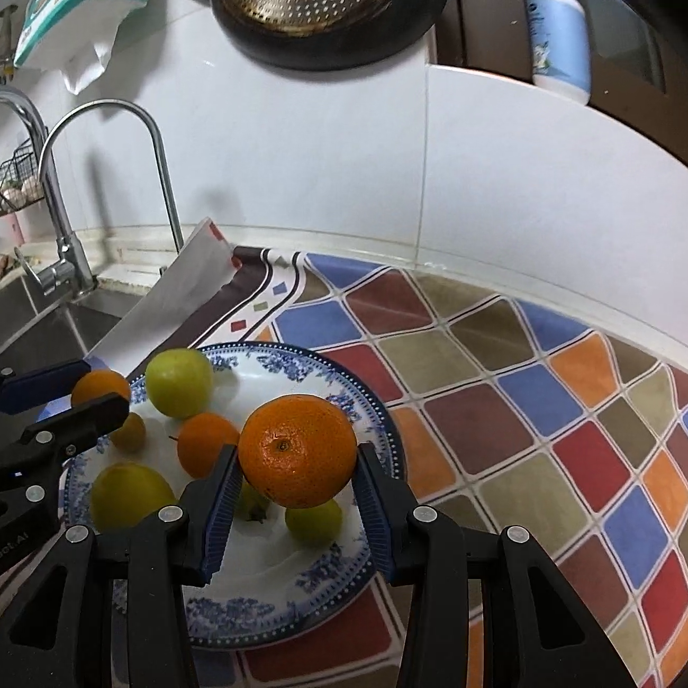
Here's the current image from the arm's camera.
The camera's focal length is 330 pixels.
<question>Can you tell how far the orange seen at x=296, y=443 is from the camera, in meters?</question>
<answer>0.104</answer>
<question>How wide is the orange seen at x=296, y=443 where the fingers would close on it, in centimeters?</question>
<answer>4.0</answer>
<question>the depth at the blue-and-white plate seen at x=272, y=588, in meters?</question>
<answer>0.132</answer>
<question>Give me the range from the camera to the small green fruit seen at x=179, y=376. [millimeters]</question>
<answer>199</answer>
